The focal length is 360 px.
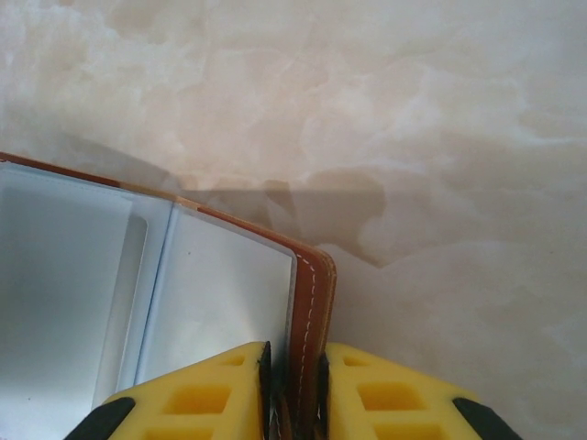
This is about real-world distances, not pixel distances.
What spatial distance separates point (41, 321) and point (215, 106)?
0.328ft

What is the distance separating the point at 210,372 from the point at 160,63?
0.390 ft

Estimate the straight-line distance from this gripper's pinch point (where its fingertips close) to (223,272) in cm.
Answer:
3.5

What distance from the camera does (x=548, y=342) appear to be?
3.55 inches

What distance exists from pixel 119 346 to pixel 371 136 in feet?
0.36

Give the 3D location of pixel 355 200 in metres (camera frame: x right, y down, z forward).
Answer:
(0.019, -0.007, 0.109)

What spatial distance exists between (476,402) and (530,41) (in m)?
0.09

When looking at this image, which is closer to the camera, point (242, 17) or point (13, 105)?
point (242, 17)

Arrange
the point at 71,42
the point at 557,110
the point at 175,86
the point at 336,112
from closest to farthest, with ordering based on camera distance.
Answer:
the point at 557,110
the point at 336,112
the point at 175,86
the point at 71,42

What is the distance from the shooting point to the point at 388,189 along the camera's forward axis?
4.18 inches

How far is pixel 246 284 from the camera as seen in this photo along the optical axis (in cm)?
10.7

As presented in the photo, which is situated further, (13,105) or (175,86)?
(13,105)

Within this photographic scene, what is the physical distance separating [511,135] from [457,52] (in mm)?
28

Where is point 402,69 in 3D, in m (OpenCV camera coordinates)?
(0.032, -0.046, 0.106)

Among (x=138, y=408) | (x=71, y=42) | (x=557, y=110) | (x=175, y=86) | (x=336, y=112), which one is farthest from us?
(x=71, y=42)

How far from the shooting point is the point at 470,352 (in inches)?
3.80

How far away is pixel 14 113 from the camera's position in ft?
0.56

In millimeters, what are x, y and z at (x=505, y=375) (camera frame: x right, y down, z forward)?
(55, 40, 93)

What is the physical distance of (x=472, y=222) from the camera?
0.320 feet

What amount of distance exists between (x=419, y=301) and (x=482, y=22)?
79 mm

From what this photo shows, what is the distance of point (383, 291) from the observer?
4.14 inches

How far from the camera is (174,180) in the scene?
134mm

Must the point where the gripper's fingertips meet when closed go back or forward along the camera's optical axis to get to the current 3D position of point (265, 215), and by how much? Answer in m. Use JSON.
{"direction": "forward", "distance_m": 0.027}

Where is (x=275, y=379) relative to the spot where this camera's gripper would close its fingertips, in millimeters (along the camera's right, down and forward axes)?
(-5, 6, 2)

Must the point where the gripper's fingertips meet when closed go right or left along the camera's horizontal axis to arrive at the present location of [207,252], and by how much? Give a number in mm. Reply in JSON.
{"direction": "left", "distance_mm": 28}

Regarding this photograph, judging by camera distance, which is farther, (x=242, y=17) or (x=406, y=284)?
(x=242, y=17)

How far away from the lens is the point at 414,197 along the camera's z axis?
10.3 cm
